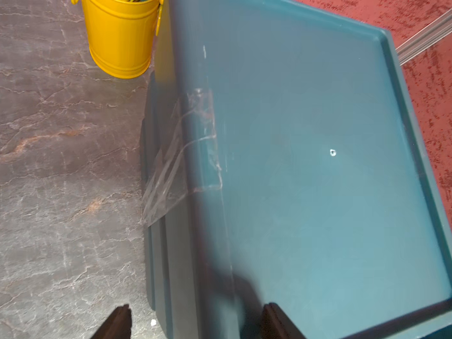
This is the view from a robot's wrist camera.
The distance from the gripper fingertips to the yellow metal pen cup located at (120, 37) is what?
30.7 centimetres
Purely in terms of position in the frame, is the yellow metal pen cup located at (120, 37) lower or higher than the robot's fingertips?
higher
